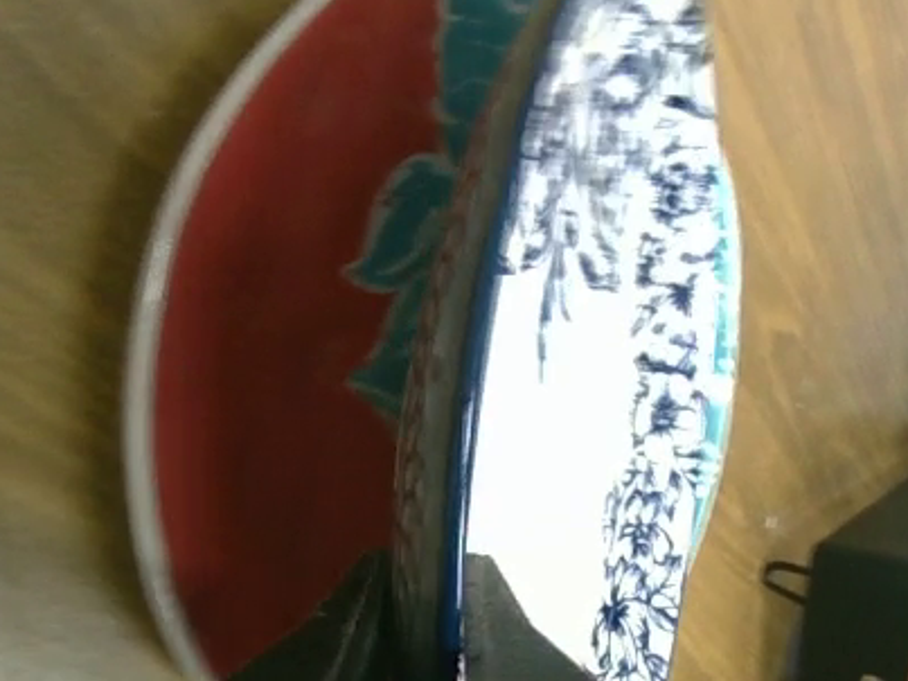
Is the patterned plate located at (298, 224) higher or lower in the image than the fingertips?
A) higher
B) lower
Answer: A
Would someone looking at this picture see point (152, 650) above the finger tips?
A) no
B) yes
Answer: A
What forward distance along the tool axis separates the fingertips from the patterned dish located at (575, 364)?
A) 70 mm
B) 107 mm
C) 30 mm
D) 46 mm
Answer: A
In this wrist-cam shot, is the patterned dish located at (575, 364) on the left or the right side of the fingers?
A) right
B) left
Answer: A
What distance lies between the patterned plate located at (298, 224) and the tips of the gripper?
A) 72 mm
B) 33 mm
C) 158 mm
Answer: A
